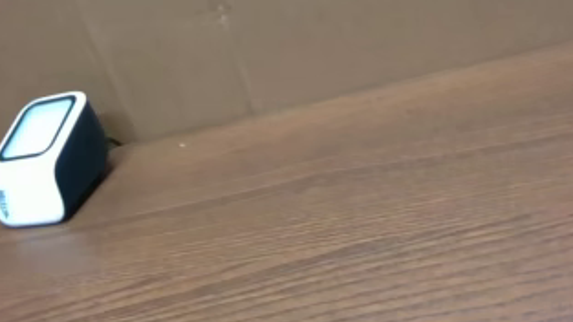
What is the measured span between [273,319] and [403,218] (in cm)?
11.8

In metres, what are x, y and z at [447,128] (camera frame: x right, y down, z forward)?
(0.138, -0.028, 0.510)

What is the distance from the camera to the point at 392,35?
23.75 inches

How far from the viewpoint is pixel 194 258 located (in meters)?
0.457

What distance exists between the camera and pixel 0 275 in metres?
0.524

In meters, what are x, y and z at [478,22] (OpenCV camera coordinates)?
(0.191, -0.137, 0.585)

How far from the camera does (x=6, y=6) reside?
639mm

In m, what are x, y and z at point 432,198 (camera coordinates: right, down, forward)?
(0.106, 0.027, 0.434)

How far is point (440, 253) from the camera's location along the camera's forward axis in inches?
15.06

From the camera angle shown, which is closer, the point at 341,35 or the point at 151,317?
the point at 151,317

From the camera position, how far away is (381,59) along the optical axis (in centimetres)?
61.8

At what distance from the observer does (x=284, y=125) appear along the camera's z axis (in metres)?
0.618

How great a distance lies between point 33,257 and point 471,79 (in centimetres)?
44.4

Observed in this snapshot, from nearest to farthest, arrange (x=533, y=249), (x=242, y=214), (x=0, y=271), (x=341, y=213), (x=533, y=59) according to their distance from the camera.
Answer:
(x=533, y=249), (x=341, y=213), (x=242, y=214), (x=0, y=271), (x=533, y=59)

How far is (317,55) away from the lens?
62.3 centimetres

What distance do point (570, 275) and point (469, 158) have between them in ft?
0.480

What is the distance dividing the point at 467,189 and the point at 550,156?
0.219ft

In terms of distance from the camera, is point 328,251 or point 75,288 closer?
point 328,251

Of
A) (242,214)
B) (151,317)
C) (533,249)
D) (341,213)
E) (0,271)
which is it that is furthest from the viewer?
(0,271)

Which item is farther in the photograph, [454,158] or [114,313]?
[454,158]

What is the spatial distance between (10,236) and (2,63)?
218mm

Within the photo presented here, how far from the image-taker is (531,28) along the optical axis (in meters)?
0.582

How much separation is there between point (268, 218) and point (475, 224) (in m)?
0.160
